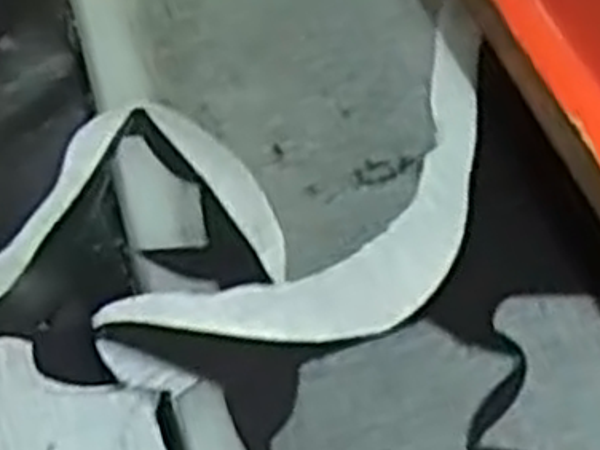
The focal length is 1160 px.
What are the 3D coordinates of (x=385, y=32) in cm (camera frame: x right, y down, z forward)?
(5.4, -12.3, 75.1)

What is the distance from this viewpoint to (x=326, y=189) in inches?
25.59

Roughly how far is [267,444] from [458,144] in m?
0.240

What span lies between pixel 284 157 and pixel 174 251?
94mm

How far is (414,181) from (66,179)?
0.198m

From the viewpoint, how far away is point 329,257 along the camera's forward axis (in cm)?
62.1

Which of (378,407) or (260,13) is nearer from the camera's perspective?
(378,407)

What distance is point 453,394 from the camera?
1.890 feet

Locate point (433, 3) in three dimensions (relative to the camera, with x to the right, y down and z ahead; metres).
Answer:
(0.086, -0.144, 0.767)

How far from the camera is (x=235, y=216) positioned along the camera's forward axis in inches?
24.34

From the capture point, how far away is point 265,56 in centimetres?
71.0

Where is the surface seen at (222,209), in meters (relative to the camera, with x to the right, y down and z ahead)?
(-0.042, -0.008, 0.625)

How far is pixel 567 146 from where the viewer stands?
0.636 metres

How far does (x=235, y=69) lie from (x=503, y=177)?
0.170 m

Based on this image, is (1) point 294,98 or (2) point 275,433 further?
(1) point 294,98

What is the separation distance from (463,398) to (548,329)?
6.7 centimetres

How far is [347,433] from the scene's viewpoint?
0.550m

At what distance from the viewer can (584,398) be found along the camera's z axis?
1.933 ft

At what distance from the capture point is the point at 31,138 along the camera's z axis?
69.0 centimetres

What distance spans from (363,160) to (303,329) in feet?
0.418
